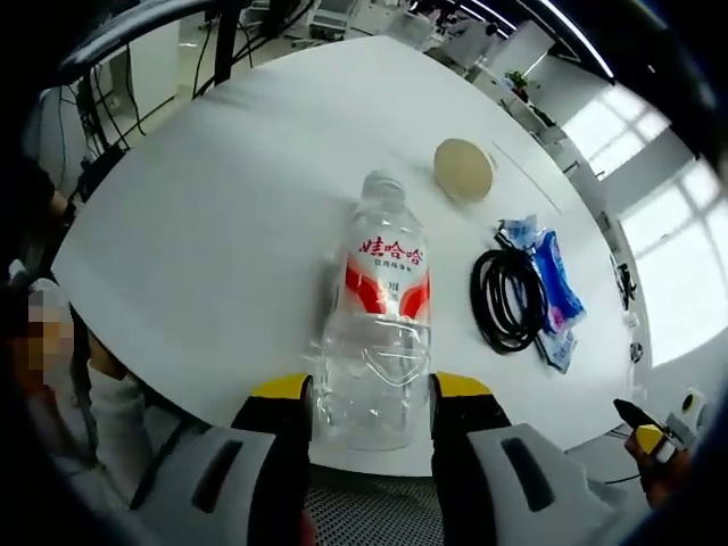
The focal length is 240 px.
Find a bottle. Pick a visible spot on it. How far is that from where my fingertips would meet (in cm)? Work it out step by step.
Where the fingertips would meet: pixel (366, 363), depth ≈ 12.4 cm
Bottle: pixel (370, 378), depth ≈ 10.8 cm
Forward = object depth - fingertip depth = 10.8 - 12.4 = -1.6 cm
Right of the fingertips ≈ 0.2 cm
Down from the fingertips ≈ 0.2 cm
Straight-line distance = √(forward² + right² + down²) = √((-1.6)² + 0.2² + 0.2²) = 1.6 cm
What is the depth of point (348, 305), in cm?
12.1
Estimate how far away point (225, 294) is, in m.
0.133
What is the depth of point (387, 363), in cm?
11.2
